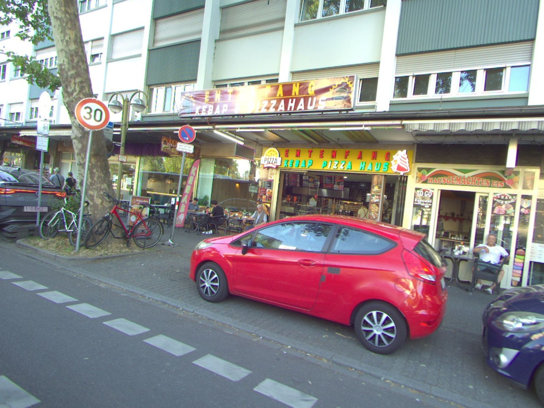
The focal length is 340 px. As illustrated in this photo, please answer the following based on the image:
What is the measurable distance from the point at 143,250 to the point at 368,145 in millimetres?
6675

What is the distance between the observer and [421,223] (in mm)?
10406

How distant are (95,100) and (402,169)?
7.46 m

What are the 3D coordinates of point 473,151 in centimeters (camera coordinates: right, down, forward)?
(512, -128, 827)

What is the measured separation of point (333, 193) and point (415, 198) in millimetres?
6677

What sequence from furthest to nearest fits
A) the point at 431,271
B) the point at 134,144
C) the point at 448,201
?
the point at 134,144 → the point at 448,201 → the point at 431,271

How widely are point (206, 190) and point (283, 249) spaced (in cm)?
927

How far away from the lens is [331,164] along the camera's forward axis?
404 inches

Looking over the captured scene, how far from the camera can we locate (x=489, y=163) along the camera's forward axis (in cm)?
807

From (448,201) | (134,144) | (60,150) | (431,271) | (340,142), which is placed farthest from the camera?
(60,150)

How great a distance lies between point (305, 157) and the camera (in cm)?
1084

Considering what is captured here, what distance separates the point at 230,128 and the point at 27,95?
1773 centimetres

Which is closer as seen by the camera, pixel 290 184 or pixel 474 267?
pixel 474 267

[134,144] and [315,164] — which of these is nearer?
[315,164]

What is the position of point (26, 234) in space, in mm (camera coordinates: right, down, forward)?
(-5530, 678, 7870)

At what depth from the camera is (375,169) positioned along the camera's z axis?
9.51m

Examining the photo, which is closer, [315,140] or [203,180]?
[315,140]

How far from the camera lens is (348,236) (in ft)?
15.4

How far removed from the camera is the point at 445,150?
28.3 ft

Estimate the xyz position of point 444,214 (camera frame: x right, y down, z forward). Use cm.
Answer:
(672, 38, 1273)

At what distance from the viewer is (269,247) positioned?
484cm

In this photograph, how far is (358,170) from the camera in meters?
9.84

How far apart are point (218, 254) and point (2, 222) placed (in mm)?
6526
